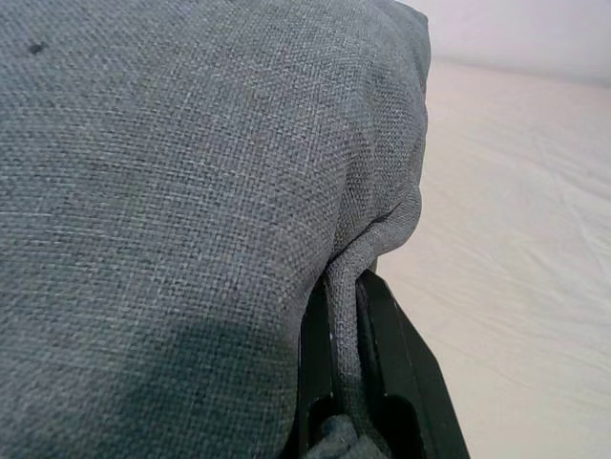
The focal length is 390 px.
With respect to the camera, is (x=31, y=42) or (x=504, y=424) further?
(x=504, y=424)

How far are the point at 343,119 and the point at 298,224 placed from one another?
0.025 m

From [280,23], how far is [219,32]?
0.045ft

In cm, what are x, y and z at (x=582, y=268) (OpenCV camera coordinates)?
(28.5, 4.5, 39.4)

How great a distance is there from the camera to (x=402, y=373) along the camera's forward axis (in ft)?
0.217

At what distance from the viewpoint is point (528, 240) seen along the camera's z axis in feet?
1.367

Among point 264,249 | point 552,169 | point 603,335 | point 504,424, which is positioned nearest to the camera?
point 264,249

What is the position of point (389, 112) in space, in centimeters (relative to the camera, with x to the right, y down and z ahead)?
(2.0, -2.7, 9.4)

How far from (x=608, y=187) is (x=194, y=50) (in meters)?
0.618

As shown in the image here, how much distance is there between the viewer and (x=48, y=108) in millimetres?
65

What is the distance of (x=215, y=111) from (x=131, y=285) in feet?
0.107

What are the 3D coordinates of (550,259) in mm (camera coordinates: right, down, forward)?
(255, 37, 399)

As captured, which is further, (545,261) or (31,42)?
(545,261)

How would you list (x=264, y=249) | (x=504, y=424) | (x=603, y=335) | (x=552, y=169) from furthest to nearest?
1. (x=552, y=169)
2. (x=603, y=335)
3. (x=504, y=424)
4. (x=264, y=249)

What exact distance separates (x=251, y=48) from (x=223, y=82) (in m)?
0.011

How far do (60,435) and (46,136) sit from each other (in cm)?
4.7

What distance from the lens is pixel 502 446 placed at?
0.818 ft

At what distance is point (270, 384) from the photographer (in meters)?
0.062

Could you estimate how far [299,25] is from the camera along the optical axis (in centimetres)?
8.3

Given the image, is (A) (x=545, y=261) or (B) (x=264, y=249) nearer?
(B) (x=264, y=249)

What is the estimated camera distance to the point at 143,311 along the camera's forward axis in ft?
0.192

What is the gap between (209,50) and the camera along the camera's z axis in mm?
73

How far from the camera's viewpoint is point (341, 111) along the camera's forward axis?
0.077 meters
